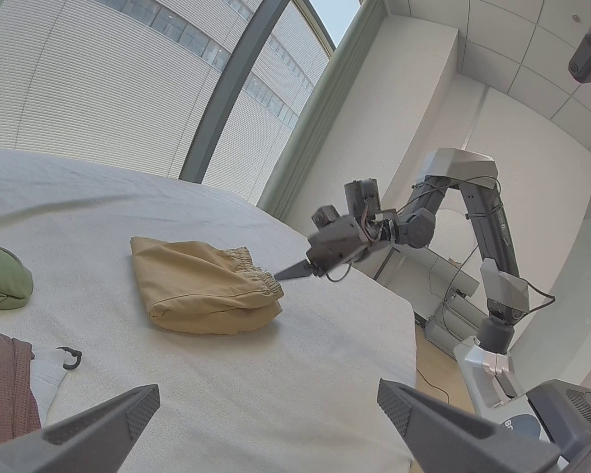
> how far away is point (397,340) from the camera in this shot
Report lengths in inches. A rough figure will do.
25 inches
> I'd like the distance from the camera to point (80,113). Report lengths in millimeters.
774 millimeters
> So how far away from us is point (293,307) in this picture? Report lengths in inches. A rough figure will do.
20 inches
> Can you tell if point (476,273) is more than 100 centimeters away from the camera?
yep
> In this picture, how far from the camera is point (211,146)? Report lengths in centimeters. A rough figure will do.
144 centimeters
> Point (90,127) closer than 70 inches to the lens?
yep
